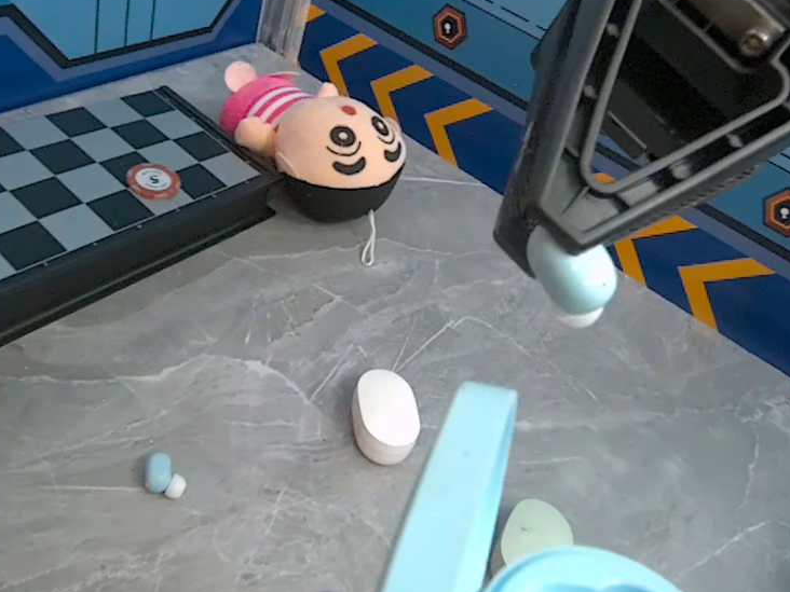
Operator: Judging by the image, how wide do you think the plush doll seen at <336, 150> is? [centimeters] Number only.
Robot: 9.1
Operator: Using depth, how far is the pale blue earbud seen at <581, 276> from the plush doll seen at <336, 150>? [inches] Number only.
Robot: 17.9
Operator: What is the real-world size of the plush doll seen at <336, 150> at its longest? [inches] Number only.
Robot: 6.7
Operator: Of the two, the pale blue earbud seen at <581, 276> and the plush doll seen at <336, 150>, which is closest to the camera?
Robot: pale blue earbud
